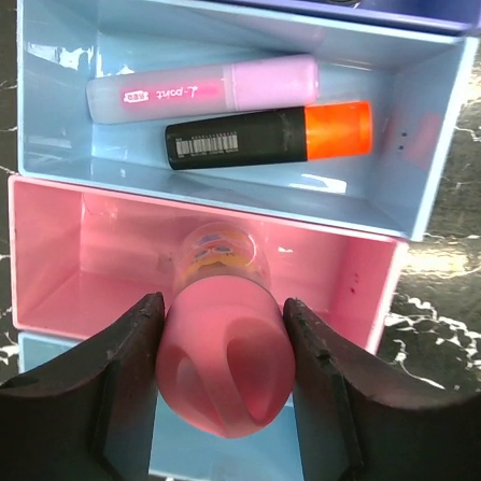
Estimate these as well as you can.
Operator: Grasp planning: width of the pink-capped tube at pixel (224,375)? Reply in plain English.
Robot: Best guess: 3.8 cm.
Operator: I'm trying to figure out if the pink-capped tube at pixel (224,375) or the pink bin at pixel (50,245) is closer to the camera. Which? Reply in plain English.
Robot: The closer one is the pink-capped tube.
